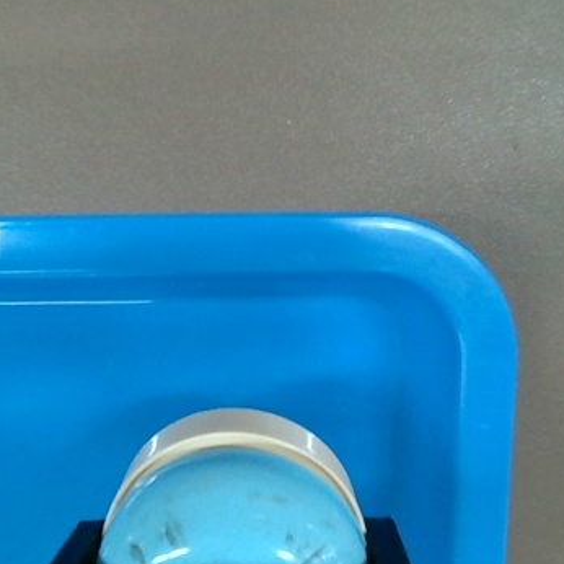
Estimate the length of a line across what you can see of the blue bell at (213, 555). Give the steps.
Real span: about 5.3 cm
Edge pixels: (98, 555), (365, 555)
Span in pixels = 365 - 98 = 267 px
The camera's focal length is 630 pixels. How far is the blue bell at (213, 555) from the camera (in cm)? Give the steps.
Distance = focal length * real span / span in pixels = 630 * 5.3 / 267 = 12.5 cm
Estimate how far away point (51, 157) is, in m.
0.178
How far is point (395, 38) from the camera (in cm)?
17.3
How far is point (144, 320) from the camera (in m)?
0.180
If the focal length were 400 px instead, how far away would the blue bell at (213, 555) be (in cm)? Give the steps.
Distance = focal length * real span / span in pixels = 400 * 5.3 / 267 = 7.9 cm
